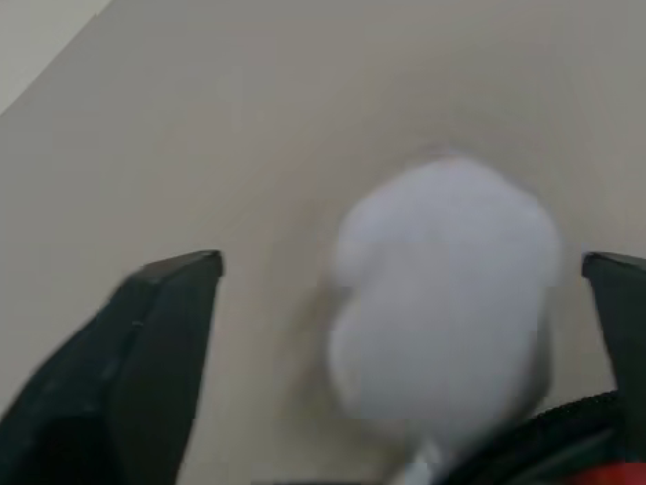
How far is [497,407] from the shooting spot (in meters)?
0.11

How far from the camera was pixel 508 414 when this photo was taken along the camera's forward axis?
10.6 centimetres

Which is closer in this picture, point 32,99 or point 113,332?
point 113,332

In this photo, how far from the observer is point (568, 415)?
102 mm

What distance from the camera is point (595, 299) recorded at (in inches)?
3.85

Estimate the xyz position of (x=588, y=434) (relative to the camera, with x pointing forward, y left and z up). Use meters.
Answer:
(0.099, -0.050, -0.036)

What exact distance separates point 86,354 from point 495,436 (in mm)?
76

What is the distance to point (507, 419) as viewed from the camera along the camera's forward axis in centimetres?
10.7

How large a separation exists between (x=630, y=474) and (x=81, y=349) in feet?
0.30

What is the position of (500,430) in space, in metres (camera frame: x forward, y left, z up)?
(0.106, -0.035, -0.037)

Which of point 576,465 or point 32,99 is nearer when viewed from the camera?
point 576,465

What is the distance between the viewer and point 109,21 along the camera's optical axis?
12.78 inches

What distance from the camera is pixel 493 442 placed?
0.337ft

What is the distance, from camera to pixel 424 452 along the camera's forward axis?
10.5 cm

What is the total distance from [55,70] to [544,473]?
32.6 cm

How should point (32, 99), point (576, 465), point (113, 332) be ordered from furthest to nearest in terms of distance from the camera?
1. point (32, 99)
2. point (576, 465)
3. point (113, 332)

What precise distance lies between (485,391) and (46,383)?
7.7 centimetres

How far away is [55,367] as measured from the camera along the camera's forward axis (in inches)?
2.63

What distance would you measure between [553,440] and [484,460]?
0.044ft

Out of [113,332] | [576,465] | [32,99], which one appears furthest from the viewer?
[32,99]

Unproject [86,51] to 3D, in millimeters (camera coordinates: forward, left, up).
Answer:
(315, 134, 109)
